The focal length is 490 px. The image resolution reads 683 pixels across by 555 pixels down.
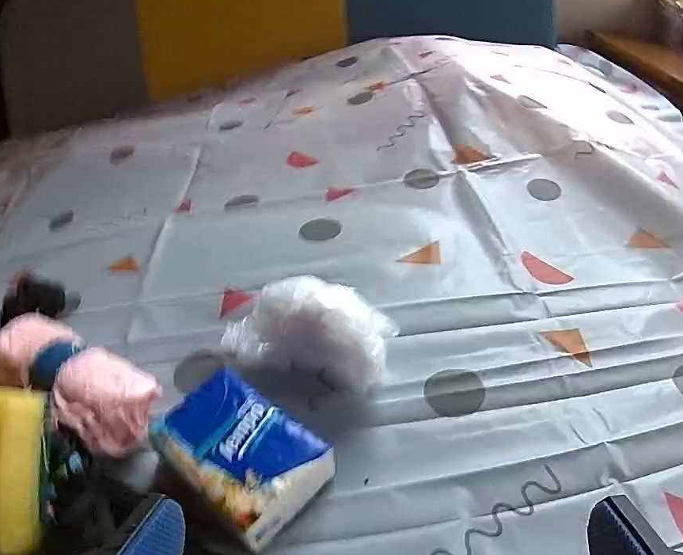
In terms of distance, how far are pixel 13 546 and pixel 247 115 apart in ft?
1.793

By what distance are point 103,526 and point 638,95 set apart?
2.517 feet

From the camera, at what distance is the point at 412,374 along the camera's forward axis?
0.244 m

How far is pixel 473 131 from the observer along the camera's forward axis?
1.377ft

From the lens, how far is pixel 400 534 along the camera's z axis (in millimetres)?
178

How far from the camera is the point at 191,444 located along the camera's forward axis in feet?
0.640

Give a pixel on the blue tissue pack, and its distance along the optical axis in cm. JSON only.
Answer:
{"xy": [247, 452], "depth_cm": 18.9}

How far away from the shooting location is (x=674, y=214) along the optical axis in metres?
0.308

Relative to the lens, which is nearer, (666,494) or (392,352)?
(666,494)

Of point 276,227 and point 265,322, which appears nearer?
point 265,322

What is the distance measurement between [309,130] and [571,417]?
39.1 cm

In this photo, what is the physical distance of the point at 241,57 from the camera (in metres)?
0.800

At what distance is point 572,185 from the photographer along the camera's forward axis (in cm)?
35.6

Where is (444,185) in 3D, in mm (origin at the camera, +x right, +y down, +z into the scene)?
(80, -75, 379)

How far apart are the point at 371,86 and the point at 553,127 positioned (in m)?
0.222

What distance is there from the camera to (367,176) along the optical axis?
1.338 ft

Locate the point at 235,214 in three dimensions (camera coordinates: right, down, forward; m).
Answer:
(-0.086, -0.052, 0.391)

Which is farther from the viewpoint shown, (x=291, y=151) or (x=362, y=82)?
(x=362, y=82)
